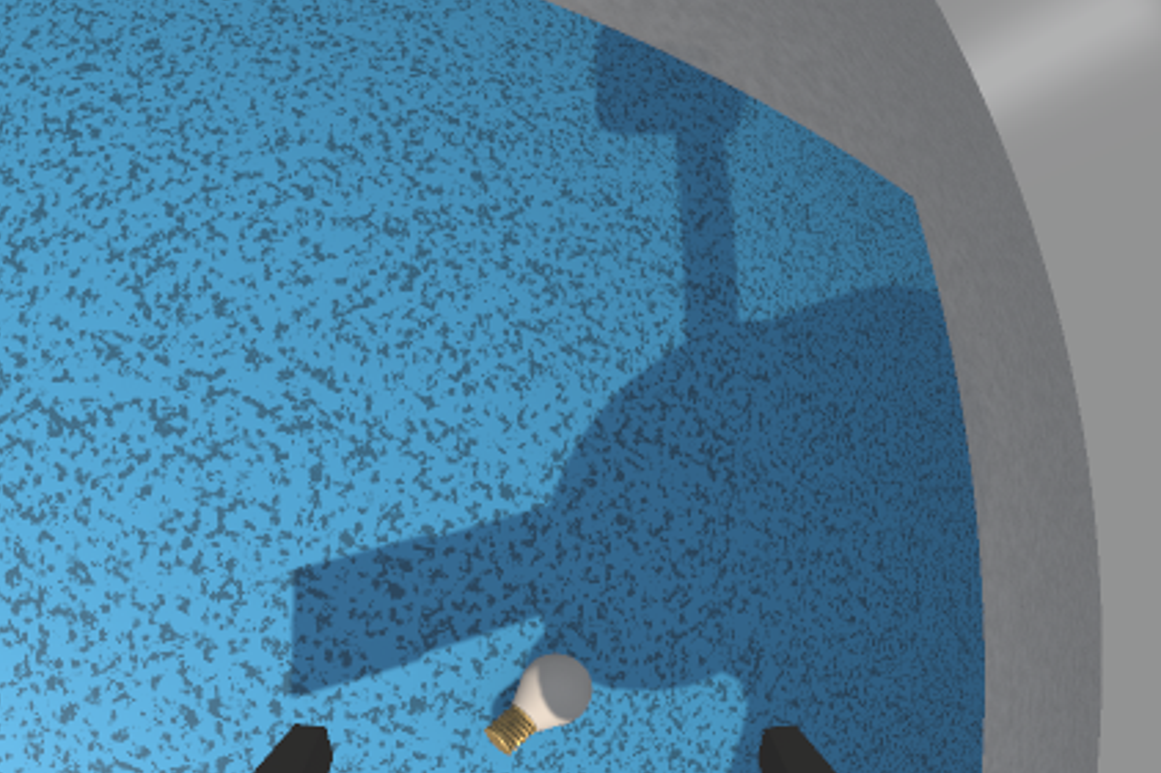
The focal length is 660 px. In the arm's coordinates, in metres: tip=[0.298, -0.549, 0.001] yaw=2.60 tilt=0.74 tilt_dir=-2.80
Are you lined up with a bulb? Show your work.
Bulb: at (543, 700)
Going straight down, the gripper lands at: (438, 705)
Gap right in the picture ≈ 0.026 m
Gap up in the picture ≈ 0.003 m
Picture right, in the arm's axes = (cos(yaw), sin(yaw)) = (cos(2.60), sin(2.60)) = (-0.857, 0.516)
Picture up, in the arm's axes = (-sin(yaw), cos(yaw)) = (-0.516, -0.857)
Move = gap right * picture right + gap up * picture up = 0.026 * (-0.857, 0.516) + 0.003 * (-0.516, -0.857) = (-0.024, 0.011) m
Target = tip + move = (0.298, -0.549) + (-0.024, 0.011) = (0.274, -0.538) m
Length of the move = sqrt((-0.024)^2 + 0.011^2) = 0.026 m
Lined up (within 0.02 m)? 0.026 >= 0.02, so no
